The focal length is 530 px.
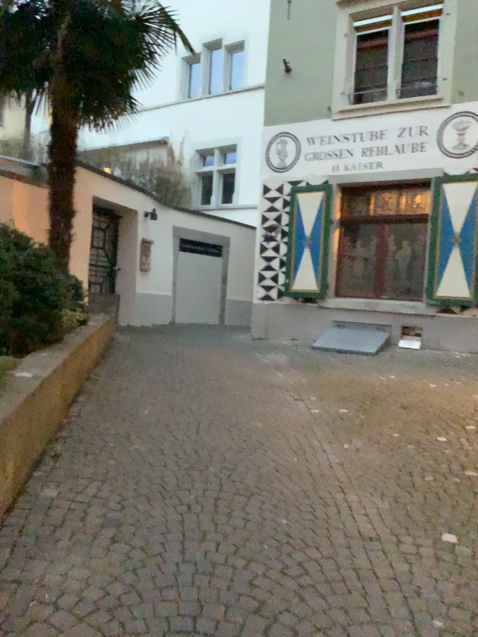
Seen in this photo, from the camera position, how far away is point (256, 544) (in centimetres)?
238

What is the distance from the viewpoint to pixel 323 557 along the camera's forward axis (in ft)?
7.69

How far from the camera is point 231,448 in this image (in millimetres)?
3613

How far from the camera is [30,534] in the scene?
7.38ft

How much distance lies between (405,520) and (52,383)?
7.04 feet

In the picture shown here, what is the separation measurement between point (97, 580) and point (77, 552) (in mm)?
205

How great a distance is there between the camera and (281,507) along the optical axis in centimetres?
279

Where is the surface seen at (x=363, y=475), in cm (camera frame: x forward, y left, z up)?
(335, -79, -103)

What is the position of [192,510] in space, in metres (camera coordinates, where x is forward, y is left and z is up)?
(2.63, 0.23, -0.98)

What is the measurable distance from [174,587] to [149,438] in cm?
164

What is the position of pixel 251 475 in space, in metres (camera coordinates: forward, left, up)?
(3.17, -0.08, -0.98)

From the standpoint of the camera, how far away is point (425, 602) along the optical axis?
2.09 metres

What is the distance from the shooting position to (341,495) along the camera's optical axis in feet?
9.94

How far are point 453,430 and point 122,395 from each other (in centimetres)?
274

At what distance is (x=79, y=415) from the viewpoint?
387cm

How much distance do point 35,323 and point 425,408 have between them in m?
3.44

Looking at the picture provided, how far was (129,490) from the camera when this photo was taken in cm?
277
